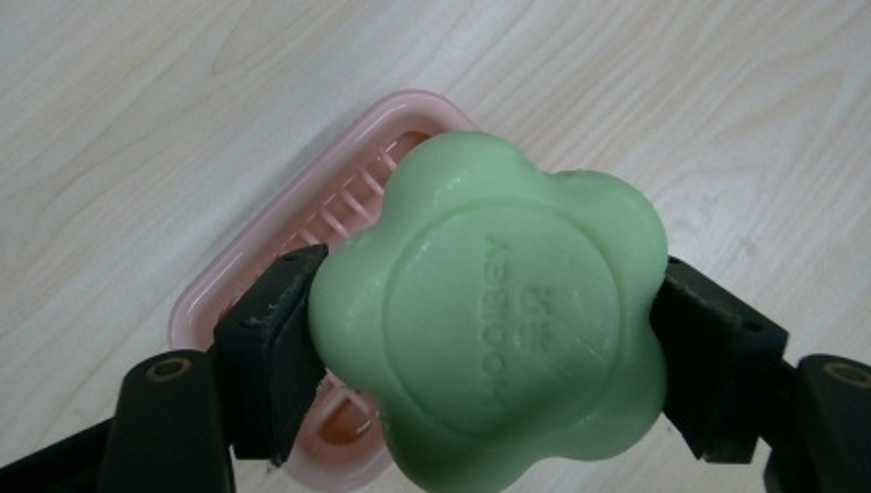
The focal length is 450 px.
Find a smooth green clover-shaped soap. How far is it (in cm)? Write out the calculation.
Location: (487, 317)
Edges: (308, 310), (647, 315)
Size in the image = √((647 - 308)² + (315 - 310)²) = 339 px
Physical size ≈ 5.9 cm
Distance from the camera = focal length · physical size / size in the image = 450 · 5.9 / 339 = 7.8 cm
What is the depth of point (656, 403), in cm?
7.9
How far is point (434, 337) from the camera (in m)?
0.073
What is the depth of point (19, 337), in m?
0.163
